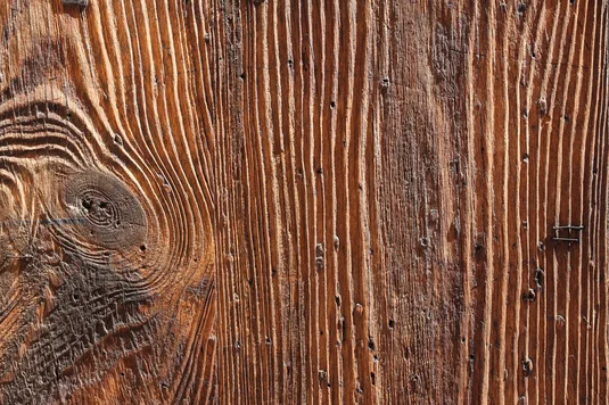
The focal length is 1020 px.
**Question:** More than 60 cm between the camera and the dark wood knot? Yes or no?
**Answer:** no

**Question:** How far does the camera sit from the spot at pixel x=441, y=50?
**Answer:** The spot at pixel x=441, y=50 is at a depth of 44.1 cm.

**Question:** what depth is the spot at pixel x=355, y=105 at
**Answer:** The estimated depth of the spot at pixel x=355, y=105 from the camera is 43.9 cm.

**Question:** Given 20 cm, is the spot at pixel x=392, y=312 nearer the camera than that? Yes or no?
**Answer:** no

